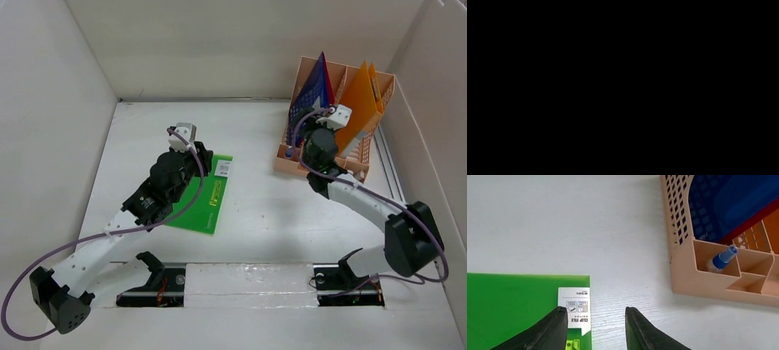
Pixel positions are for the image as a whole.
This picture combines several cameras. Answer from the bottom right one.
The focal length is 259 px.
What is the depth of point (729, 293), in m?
0.472
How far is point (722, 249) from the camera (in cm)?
43.9
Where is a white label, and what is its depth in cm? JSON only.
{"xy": [574, 300], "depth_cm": 43.5}
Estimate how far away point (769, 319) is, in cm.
50.9
